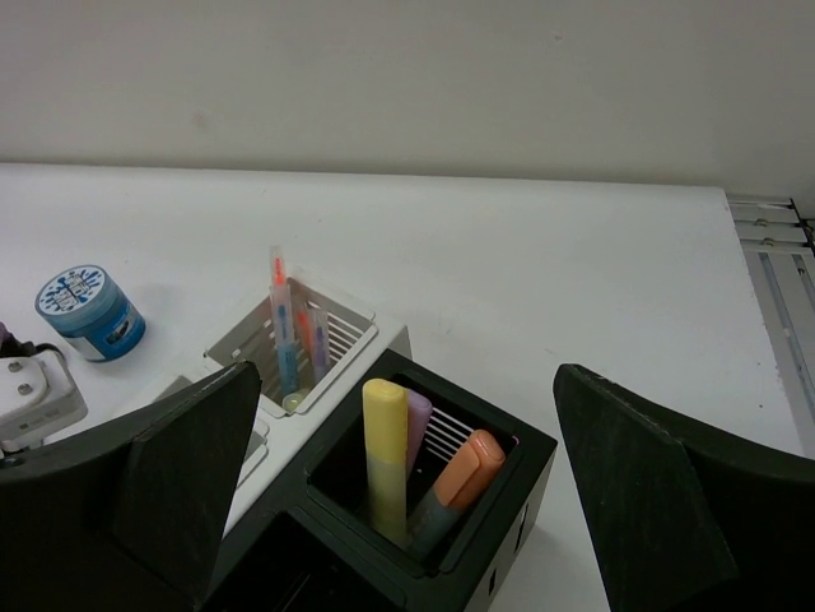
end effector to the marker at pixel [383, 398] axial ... 0.044 m
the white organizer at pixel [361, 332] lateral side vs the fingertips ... Left
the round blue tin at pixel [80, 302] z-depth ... 0.432 m
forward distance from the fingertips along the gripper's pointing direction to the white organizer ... 0.105 m
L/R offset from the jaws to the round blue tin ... Left: 0.282 m
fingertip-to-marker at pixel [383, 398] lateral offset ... Left: 0.010 m
